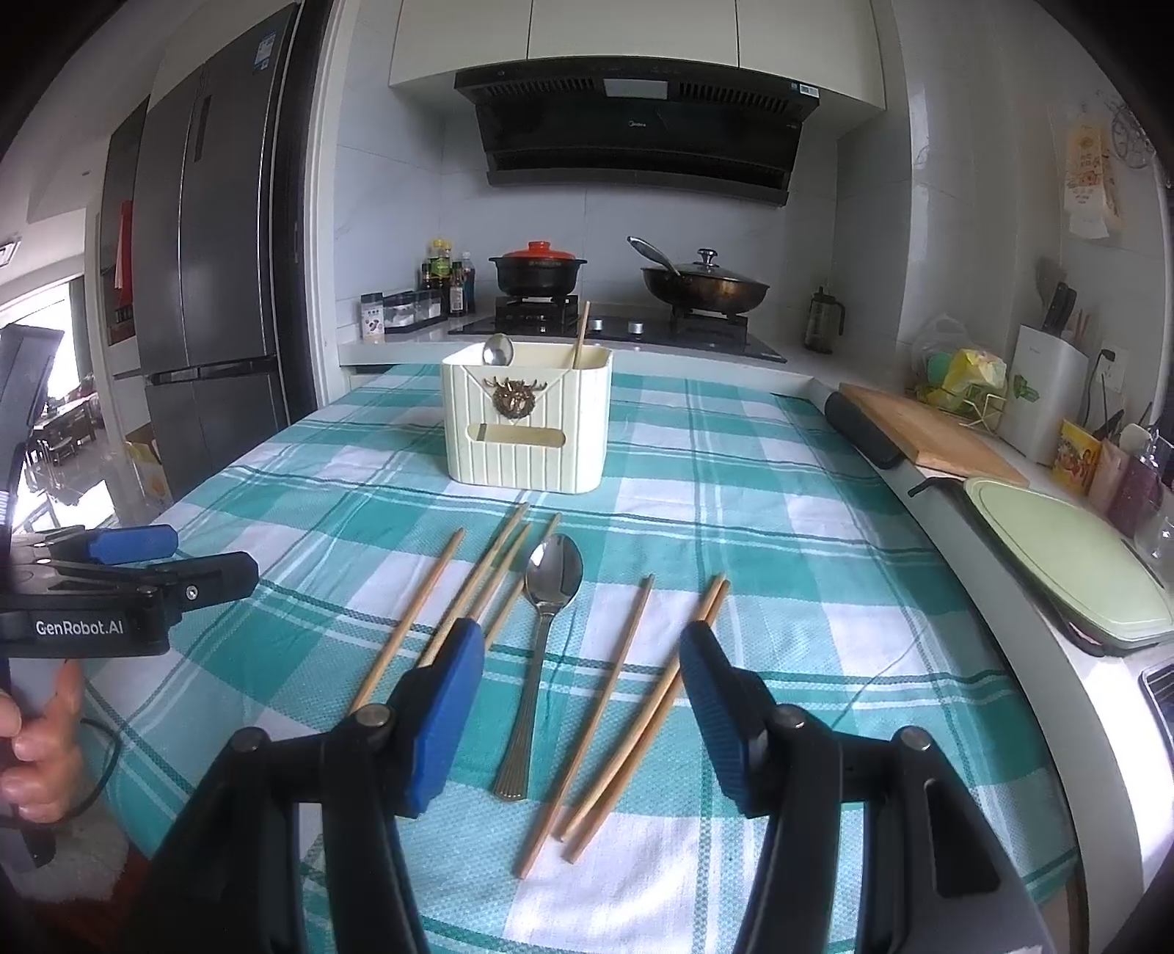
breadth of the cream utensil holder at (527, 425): 16.1 cm.
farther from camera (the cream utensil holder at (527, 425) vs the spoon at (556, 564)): The cream utensil holder.
